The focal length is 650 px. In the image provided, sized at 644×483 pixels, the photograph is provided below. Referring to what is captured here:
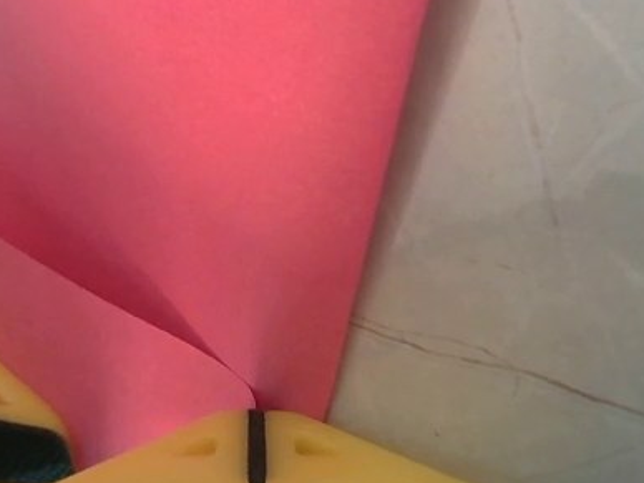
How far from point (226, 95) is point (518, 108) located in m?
0.04

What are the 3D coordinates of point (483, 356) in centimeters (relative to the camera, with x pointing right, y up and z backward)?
(1.7, -1.2, -7.3)

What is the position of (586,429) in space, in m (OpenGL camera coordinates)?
(0.026, -0.018, -0.069)

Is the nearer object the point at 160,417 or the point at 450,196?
the point at 450,196

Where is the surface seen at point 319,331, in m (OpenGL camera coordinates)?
(0.000, -0.011, -0.083)

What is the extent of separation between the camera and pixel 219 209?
0.09 meters

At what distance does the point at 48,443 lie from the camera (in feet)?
0.34

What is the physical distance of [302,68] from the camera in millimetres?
72

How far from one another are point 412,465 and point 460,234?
0.087 ft

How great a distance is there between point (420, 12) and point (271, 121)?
2.2 centimetres

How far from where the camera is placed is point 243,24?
0.07m

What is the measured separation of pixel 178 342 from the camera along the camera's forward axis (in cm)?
9.8

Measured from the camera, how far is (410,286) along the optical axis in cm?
7.5

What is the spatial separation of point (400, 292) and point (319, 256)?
11 millimetres

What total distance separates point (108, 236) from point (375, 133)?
5.1 centimetres

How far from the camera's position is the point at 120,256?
0.331 feet

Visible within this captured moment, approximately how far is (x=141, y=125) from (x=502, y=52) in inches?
1.96

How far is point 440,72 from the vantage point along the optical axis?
6.5 centimetres

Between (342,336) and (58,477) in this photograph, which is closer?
(342,336)

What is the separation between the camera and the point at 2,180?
0.11 m

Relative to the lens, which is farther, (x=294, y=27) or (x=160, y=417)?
(x=160, y=417)
